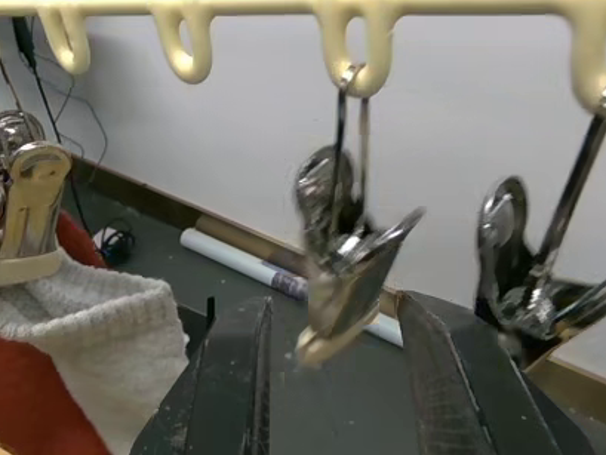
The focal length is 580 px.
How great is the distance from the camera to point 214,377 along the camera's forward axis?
74 mm

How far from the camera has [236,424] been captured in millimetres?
67

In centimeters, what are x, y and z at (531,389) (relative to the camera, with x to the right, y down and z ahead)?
(2.8, 2.0, 7.1)

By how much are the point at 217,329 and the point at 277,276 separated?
110.7 centimetres

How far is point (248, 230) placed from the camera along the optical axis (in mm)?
1251

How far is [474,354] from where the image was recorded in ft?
0.252

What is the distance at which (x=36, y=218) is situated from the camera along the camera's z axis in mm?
238

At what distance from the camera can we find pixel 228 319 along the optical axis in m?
0.088

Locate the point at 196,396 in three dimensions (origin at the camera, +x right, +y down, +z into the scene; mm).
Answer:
(-14, 21, 72)

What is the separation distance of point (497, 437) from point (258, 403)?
0.028 meters

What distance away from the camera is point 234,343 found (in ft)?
0.266

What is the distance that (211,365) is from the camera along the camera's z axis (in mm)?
76

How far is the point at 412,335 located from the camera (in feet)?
0.329

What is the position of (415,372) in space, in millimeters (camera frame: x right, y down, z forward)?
(19, 25, 98)
